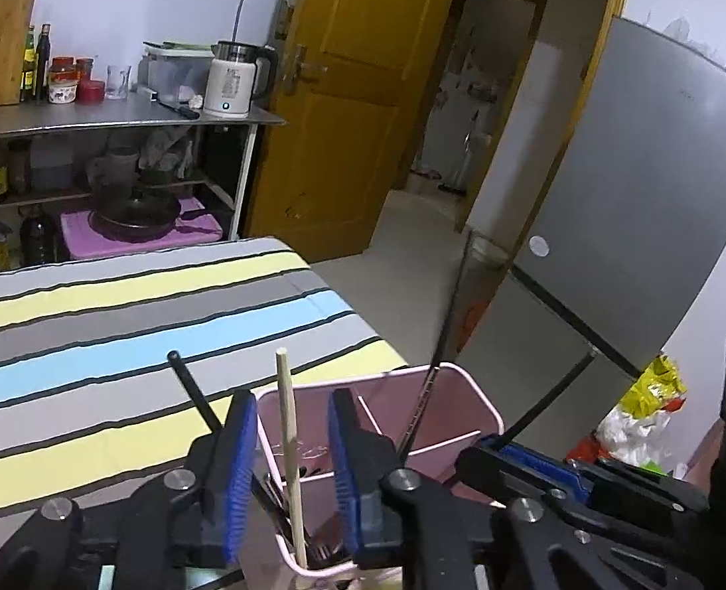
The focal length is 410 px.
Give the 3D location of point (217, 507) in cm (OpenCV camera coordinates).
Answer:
(-2.7, 4.3, 6.9)

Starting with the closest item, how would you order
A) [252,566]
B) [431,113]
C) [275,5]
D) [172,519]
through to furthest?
[172,519]
[252,566]
[275,5]
[431,113]

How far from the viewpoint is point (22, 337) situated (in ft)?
0.986

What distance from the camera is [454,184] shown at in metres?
3.856

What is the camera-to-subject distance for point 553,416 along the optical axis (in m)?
1.073

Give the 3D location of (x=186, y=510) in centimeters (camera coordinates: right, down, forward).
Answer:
(-3.4, 4.4, 6.8)

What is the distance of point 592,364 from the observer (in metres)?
0.967

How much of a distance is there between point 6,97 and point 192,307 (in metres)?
1.163

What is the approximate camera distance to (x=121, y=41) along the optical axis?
1.041 metres

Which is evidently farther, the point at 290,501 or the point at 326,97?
the point at 326,97

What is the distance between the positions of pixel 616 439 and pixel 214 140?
5.855ft

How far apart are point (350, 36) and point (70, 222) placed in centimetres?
121.9

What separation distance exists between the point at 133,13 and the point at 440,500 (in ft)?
5.246

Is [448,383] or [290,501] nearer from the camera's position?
[290,501]

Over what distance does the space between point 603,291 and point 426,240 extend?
184.4 centimetres

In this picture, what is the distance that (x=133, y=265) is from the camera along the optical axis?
45.6 cm

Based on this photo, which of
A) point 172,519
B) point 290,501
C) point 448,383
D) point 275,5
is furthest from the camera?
point 275,5

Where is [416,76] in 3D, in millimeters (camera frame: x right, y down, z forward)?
(283, -1010, 1705)

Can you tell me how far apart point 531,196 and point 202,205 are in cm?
220.1

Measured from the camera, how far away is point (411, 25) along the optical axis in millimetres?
1484

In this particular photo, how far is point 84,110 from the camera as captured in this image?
89.3cm

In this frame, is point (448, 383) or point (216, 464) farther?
point (448, 383)

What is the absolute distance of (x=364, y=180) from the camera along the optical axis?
189.4cm
